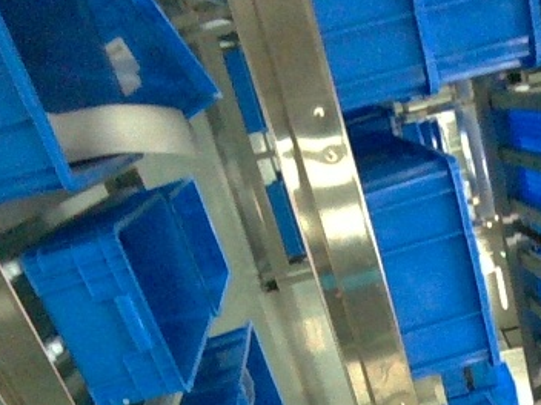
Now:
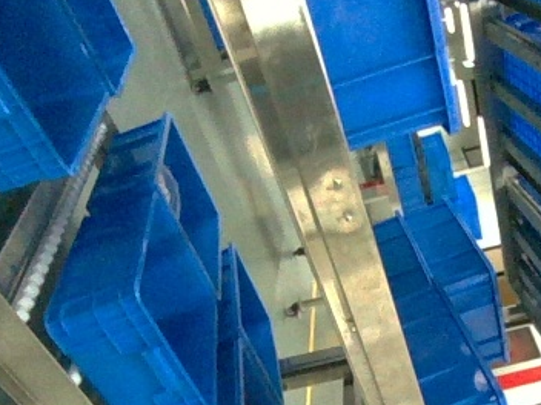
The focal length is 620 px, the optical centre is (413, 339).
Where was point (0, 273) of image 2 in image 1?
out of view
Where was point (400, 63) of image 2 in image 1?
[454, 318]
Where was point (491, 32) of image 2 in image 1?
[525, 261]
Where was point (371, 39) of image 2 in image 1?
[433, 301]
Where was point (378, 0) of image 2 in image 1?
[440, 276]
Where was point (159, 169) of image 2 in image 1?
[242, 372]
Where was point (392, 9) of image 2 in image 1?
[450, 282]
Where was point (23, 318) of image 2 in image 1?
out of view
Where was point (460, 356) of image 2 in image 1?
out of view
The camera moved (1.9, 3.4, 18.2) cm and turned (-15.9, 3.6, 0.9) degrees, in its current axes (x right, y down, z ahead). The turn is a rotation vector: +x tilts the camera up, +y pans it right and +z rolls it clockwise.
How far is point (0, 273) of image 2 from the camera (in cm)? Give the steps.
In image 1: out of view, so can't triangulate
Depth ≈ 90.3 cm
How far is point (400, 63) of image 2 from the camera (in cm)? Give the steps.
In image 1: (454, 318)
Lens distortion: small
With the camera's turn undone = (454, 318) rotated by (15.9, -3.6, -0.9) degrees = (414, 139)
Disparity in y = 139 - 63 = 76 px
Pixels from centre = 139 - 339 = -200 px
Depth = (focal length · move down - pixels from centre · move ahead) / disparity = (620 · 3.4 - (-200) · 18.2) / 76 = (2108 - (-3640)) / 76 = 5748 / 76 = 75.6 cm
